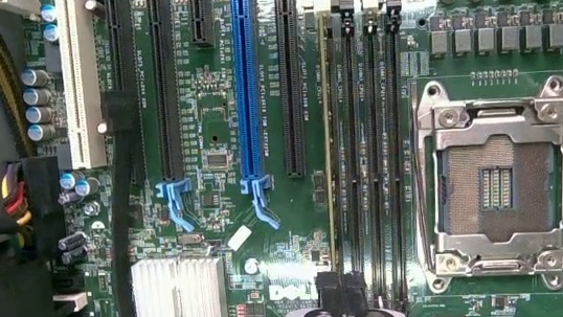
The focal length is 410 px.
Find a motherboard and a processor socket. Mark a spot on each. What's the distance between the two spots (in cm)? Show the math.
Motherboard: at (350, 75), depth ≈ 19.8 cm
Processor socket: at (498, 159), depth ≈ 19.5 cm
Difference in the image plane ≈ 8.1 cm
Depth difference = 19.8 - 19.5 = 0.3 cm
Straight-line distance = √(difference in the image plane² + depth difference²) = √(8.1² + 0.3²) = 8.1 cm
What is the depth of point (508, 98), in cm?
19.4
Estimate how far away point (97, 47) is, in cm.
20.6
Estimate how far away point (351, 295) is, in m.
0.13
